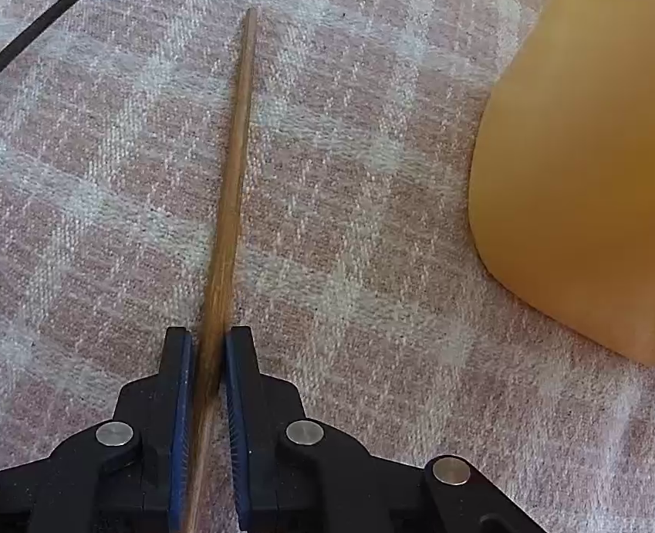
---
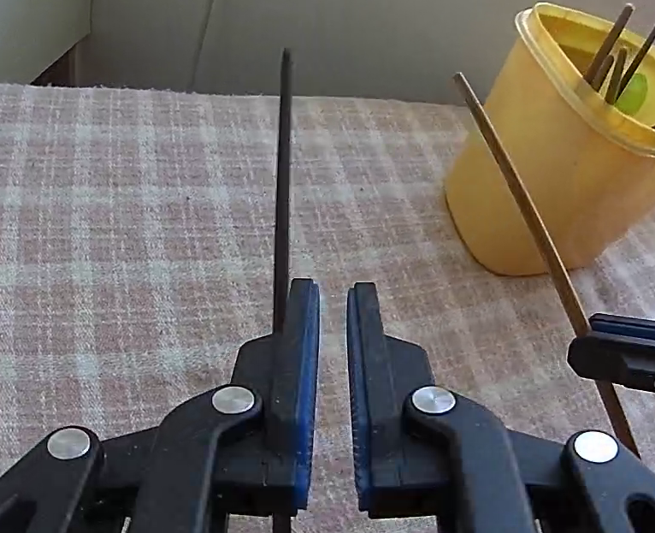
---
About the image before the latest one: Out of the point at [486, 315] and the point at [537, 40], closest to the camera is the point at [537, 40].
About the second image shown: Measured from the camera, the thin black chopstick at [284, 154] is 32.8 centimetres away.
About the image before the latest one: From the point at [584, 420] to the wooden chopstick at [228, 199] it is 13.9 centimetres.
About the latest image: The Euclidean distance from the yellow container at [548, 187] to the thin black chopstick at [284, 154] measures 16.3 centimetres.
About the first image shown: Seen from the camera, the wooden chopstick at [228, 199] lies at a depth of 13.0 centimetres.
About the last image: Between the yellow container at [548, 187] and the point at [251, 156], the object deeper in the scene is the point at [251, 156].
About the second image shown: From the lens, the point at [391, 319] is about 29.6 centimetres away.
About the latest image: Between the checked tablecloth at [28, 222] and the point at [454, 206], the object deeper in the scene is the point at [454, 206].
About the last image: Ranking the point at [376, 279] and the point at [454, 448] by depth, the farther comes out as the point at [376, 279].
